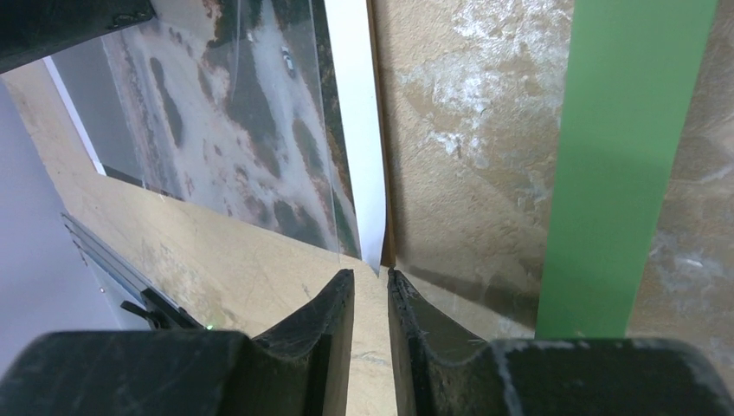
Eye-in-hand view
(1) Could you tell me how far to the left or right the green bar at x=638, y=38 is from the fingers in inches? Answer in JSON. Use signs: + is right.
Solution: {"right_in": 1.9}
